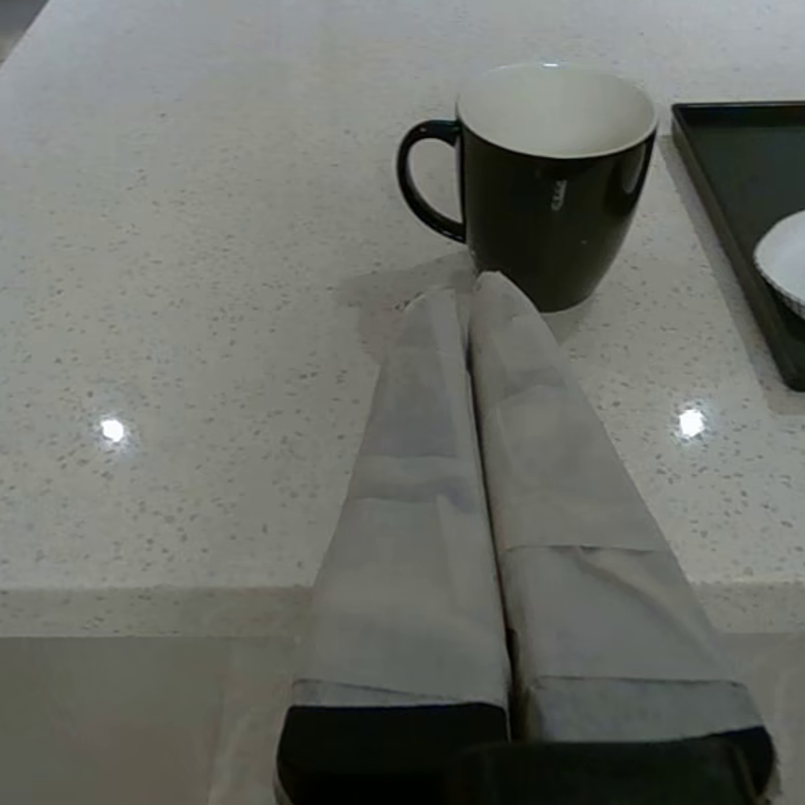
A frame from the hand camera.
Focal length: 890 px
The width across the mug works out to 10 centimetres.
